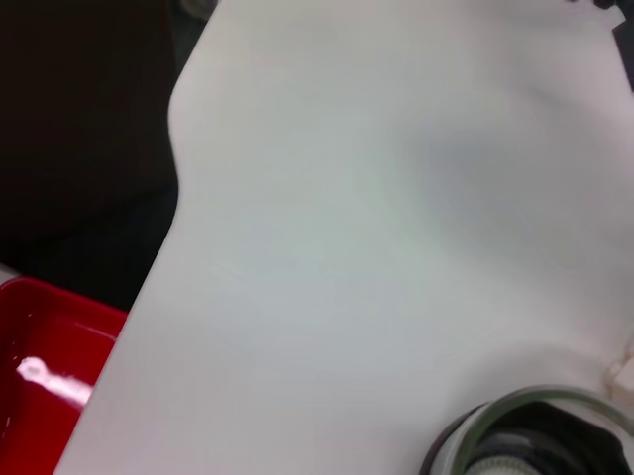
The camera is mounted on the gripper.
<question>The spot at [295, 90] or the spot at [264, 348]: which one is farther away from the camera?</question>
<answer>The spot at [295, 90] is further.</answer>
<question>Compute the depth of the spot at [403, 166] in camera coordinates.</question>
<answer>Close to 0.27 metres.</answer>
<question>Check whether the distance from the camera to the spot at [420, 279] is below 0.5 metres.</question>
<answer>Yes.</answer>
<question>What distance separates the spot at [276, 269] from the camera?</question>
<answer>About 0.24 metres.</answer>
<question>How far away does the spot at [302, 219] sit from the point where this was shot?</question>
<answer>Somewhere near 0.25 metres.</answer>
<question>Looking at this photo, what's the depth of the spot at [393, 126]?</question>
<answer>Close to 0.27 metres.</answer>
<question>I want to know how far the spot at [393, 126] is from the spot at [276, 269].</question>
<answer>Estimated: 0.09 metres.</answer>
